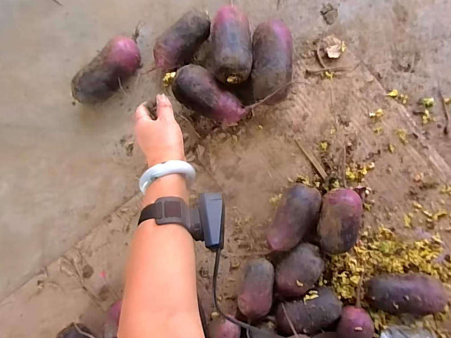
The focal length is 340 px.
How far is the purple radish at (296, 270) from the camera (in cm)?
53.4
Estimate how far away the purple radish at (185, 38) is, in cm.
55.7
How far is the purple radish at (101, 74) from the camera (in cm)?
56.7
